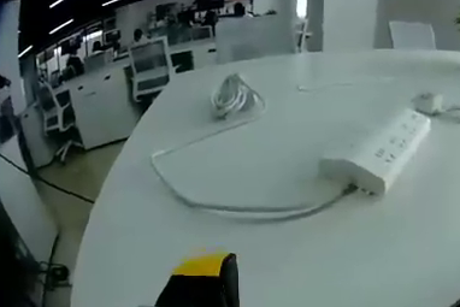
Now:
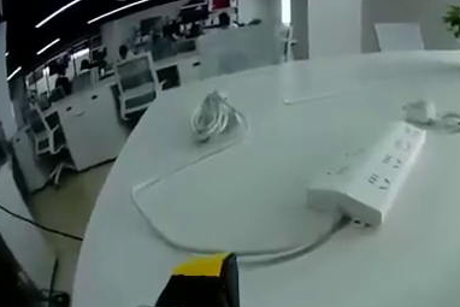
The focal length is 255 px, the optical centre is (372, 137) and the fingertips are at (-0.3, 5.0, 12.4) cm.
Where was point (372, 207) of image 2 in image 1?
[378, 176]
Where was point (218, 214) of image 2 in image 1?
[235, 178]
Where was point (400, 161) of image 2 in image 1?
[405, 141]
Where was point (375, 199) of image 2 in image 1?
[380, 170]
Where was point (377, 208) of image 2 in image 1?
[382, 178]
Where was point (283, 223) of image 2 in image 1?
[295, 187]
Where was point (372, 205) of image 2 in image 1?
[378, 174]
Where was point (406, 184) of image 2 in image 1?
[410, 162]
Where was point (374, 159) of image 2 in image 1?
[382, 137]
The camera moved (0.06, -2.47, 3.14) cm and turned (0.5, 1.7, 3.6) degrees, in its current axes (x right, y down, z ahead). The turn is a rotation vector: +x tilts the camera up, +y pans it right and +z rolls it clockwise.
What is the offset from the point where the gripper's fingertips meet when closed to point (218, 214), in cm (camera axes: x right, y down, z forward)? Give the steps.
In image 1: (235, 178)
Lens distortion: too large to triangulate
Depth ≈ 25.3 cm
Right of the camera ≈ -18.3 cm
Down from the camera ≈ 9.1 cm
Offset = (right, down, depth) − fingertips = (-18.3, 9.1, 25.3) − (-0.3, 5.0, 12.4) = (-18.0, 4.1, 12.9) cm
Is that point where the fingertips would close? no
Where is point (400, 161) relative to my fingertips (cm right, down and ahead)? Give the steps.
In image 1: (405, 141)
Lens distortion: small
With the camera's turn undone = (405, 141) rotated by (-0.5, -1.7, -3.6) degrees = (398, 141)
Disparity in y = 141 − 161 = -20 px
Pixels from centre = 141 − 137 = 4 px
Depth = (focal length × move down − pixels from centre × move ahead) / disparity = (255 × (-2.47) − 4 × 3.14) / (-20) = (-629.85 − 12.56) / (-20) = -642.41 / (-20) = 32.1 cm
Right of the camera = (x − centre x) × depth / focal length = (400 − 372) × 32.1 / 255 = 3.5 cm
Down from the camera = (y − centre y) × depth / focal length = (161 − 137) × 32.1 / 255 = 3.0 cm
Offset = (right, down, depth) − fingertips = (3.5, 3.0, 32.1) − (-0.3, 5.0, 12.4) = (3.8, -2.0, 19.7) cm
Is that point where the fingertips would close? no
